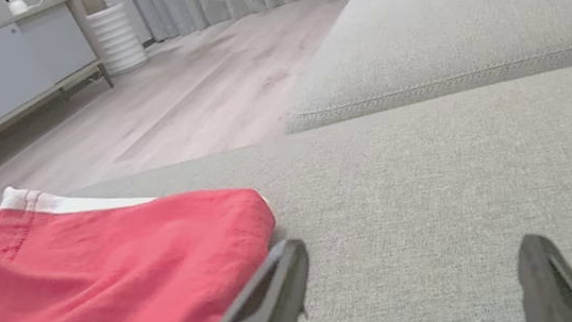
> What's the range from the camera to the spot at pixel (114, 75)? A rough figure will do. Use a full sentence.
The spot at pixel (114, 75) appears at a camera distance of 139 inches.
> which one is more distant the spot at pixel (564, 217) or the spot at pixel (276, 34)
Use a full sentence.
Out of the spot at pixel (564, 217) and the spot at pixel (276, 34), the one further from the camera is the spot at pixel (276, 34).
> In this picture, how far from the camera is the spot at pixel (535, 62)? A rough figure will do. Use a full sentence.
The z-distance from the camera to the spot at pixel (535, 62) is 21 inches.
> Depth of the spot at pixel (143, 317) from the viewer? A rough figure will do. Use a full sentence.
The spot at pixel (143, 317) sits 9 inches from the camera.
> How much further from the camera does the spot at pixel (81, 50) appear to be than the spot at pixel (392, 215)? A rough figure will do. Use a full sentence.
The difference in camera distance, the spot at pixel (81, 50) minus the spot at pixel (392, 215), is 110 inches.
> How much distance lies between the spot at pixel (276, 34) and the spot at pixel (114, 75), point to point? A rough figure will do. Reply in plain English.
Straight-line distance, the spot at pixel (276, 34) to the spot at pixel (114, 75): 44 inches.
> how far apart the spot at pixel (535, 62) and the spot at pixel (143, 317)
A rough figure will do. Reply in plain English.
Straight-line distance, the spot at pixel (535, 62) to the spot at pixel (143, 317): 19 inches.
